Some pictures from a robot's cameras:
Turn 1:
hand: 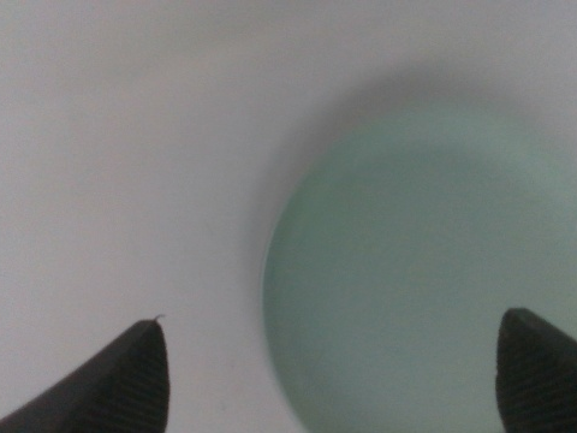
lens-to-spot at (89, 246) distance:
10.7 in
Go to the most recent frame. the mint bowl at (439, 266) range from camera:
11.1 in
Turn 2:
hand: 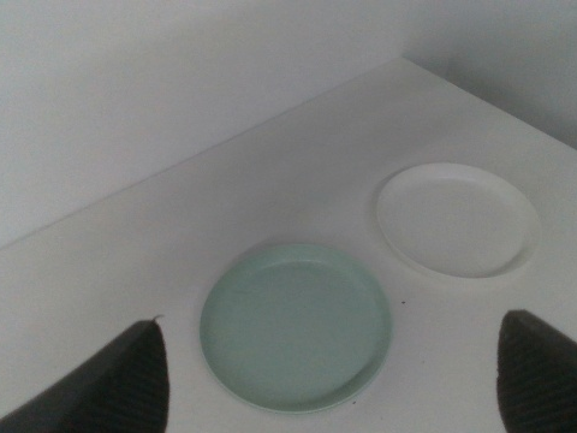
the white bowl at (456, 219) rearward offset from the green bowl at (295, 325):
3.6 in
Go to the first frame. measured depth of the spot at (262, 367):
10.6 in
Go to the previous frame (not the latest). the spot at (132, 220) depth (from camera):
10.9 in
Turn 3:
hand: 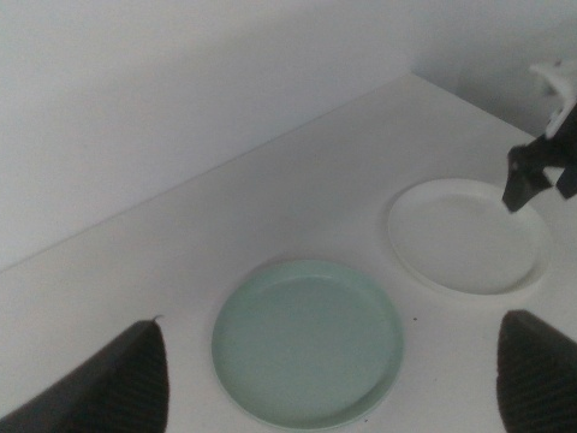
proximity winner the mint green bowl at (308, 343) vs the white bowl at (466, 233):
The mint green bowl
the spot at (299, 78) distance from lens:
29.9 in
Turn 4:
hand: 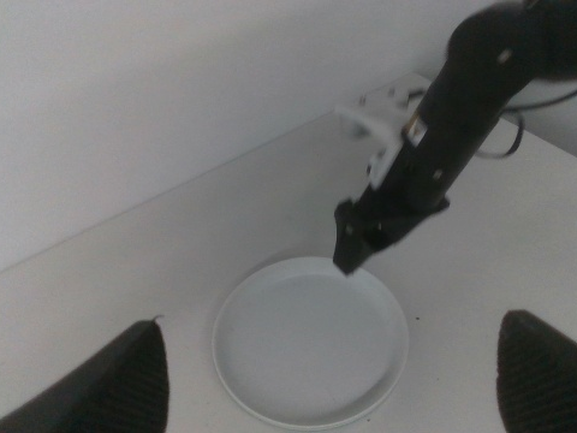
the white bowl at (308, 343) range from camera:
21.3 in
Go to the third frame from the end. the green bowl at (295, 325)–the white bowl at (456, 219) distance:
9.4 in
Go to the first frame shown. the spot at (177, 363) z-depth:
10.5 in
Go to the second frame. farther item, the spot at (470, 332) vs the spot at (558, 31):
The spot at (558, 31)
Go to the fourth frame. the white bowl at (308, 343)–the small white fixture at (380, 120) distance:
9.3 in
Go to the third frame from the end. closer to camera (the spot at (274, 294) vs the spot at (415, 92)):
The spot at (274, 294)
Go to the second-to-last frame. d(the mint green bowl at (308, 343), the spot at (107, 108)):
13.1 in
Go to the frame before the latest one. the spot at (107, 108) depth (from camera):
24.0 in
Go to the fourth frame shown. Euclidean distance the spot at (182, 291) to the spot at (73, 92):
9.2 in
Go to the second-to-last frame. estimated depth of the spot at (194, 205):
27.6 in
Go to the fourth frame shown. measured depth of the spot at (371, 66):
32.8 in
